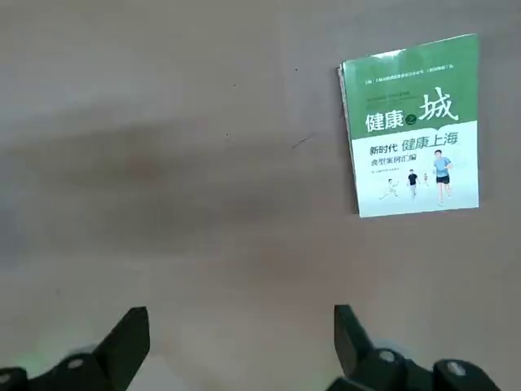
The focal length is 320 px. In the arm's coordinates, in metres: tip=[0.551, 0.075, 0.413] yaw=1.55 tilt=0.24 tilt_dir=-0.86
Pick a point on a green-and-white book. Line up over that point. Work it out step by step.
Green-and-white book: at (411, 124)
Spot straight below the gripper: (300, 164)
Gap right in the picture ~ 0.163 m
Gap up in the picture ~ 0.070 m
Picture right, in the arm's axes = (cos(yaw), sin(yaw)) = (cos(1.55), sin(1.55)) = (0.021, 1.000)
Picture up, in the arm's axes = (-sin(yaw), cos(yaw)) = (-1.000, 0.021)
Move = gap right * picture right + gap up * picture up = 0.163 * (0.021, 1.000) + 0.070 * (-1.000, 0.021) = (-0.067, 0.164) m
New position = tip + move = (0.551, 0.075) + (-0.067, 0.164) = (0.484, 0.239) m
Length of the move = sqrt((-0.067)**2 + 0.164**2) = 0.177 m
Lined up before moving (within 0.02 m)? 0.177 >= 0.02, so no
